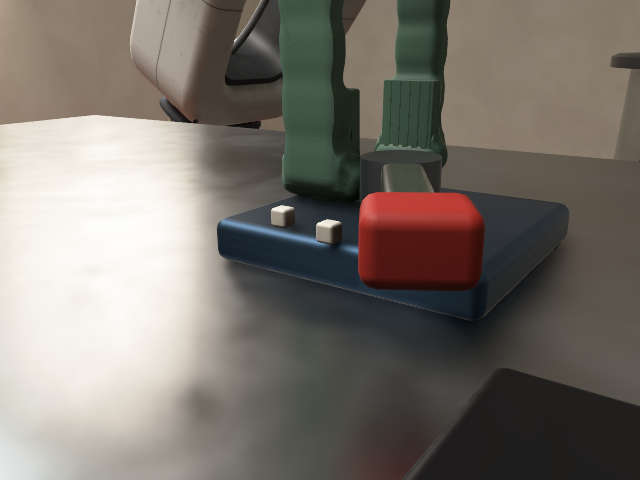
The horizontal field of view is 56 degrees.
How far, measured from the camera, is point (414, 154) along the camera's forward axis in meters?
0.210

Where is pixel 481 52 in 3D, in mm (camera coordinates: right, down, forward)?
(1054, -1224, 3919)

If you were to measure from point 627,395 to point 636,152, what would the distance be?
85.2cm

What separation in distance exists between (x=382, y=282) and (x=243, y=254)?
0.083 m

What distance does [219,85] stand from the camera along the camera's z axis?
964mm

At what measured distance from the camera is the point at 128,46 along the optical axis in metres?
3.415

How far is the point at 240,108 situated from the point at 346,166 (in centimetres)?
87.9

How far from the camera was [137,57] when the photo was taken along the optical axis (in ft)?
3.233

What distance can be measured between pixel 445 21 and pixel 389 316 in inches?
6.25

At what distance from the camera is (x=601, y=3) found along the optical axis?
3456mm

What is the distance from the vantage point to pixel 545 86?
12.286 ft

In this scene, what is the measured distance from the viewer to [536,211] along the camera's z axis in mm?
209

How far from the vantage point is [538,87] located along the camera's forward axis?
3.770 m

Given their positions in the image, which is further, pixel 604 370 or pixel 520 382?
pixel 604 370

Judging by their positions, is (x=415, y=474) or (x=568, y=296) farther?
(x=568, y=296)

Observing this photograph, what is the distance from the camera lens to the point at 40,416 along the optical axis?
120 mm

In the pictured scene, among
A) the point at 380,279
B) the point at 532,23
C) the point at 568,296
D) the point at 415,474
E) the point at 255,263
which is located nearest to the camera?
the point at 415,474

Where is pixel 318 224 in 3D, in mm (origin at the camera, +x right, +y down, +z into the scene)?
(0, -5, 175)

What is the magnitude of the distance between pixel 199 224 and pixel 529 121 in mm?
3937

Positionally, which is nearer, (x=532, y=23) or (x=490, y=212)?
(x=490, y=212)

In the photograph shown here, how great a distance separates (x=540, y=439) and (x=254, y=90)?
103.7 cm

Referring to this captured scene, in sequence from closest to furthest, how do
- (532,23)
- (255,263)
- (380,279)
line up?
(380,279) < (255,263) < (532,23)

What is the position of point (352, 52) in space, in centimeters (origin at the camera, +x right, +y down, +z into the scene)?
(24.2, -139.4, 446.5)
